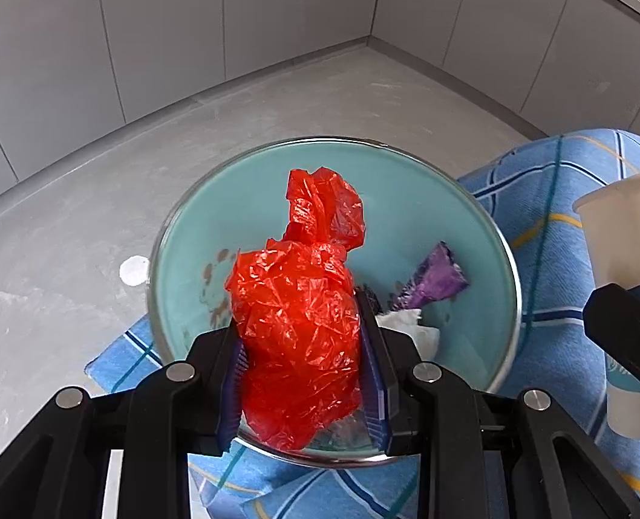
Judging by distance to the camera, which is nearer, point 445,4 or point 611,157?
point 611,157

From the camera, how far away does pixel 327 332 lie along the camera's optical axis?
94mm

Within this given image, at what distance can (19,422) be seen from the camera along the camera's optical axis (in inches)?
22.86

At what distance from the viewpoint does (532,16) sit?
1.009m

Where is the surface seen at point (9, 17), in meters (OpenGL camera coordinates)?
(-0.719, 0.531, -0.494)

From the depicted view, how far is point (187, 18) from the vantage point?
0.887 metres

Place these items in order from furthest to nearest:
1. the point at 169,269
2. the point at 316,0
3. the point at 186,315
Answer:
1. the point at 316,0
2. the point at 186,315
3. the point at 169,269

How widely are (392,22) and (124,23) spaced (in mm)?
1217

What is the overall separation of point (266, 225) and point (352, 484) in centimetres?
21.3

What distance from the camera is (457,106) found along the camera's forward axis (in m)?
1.444

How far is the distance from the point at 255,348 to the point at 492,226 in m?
0.199

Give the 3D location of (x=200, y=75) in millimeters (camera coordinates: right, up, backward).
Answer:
(-398, 608, -1090)

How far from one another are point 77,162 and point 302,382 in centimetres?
120.6

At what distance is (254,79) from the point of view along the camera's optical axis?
1.300 metres

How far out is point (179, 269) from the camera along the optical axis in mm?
222

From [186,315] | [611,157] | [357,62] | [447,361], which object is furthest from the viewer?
[357,62]

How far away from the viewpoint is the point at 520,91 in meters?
1.255

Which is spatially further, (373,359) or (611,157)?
(611,157)

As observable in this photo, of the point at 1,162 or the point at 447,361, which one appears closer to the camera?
the point at 447,361

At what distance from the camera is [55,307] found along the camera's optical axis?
74.9cm

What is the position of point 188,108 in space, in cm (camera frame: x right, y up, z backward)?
(-46.2, 52.3, -117.6)

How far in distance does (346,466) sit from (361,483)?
8.5cm

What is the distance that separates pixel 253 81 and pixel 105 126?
1.992 ft
